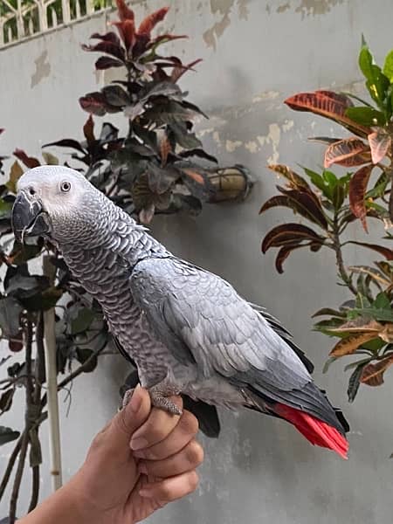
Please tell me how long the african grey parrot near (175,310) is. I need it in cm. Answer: 32.0
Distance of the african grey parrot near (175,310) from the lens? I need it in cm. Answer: 74.9
